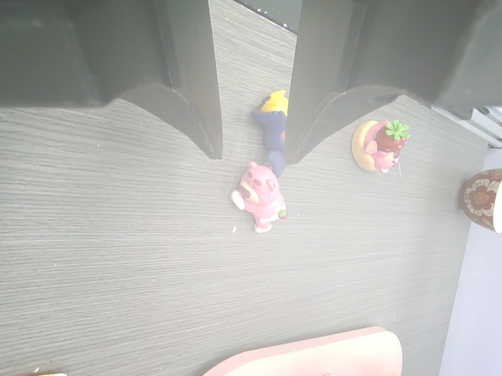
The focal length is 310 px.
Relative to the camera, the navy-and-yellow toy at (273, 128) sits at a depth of 26cm.
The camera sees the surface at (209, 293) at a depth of 28cm.
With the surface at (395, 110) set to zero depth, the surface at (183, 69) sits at -34cm.
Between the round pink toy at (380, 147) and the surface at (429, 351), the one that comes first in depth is the round pink toy at (380, 147).
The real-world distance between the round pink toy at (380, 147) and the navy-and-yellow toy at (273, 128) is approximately 14cm.
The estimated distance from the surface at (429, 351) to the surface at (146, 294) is 61cm.
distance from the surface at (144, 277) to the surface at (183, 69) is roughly 21cm
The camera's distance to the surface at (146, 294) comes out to 24cm.
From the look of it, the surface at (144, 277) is 24cm from the camera.
